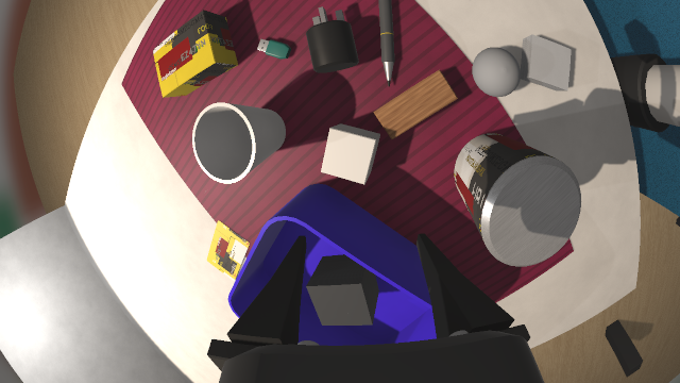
(1) Range to the bin at [356, 244] (inches)? A rough figure will do. Number only.
Solution: 8
(2) depth from camera for the cup at [233, 139]
Use inches. A rough figure will do. Number only.
Solution: 10
(3) Along the viewing direction, how far away is the can at [517, 198] (inches)? A rough figure will do. Number only.
Solution: 5
(4) Who's farther from the camera here, the plug at [332, 44] or the ball at [496, 71]?
Solution: plug
(5) Less than 20 inches from the camera: is that where the cube at [343, 292] is?
Solution: Yes
(6) How far back from the lens is the block at [350, 152] (inches)? A rough figure will do. Number only.
Solution: 9
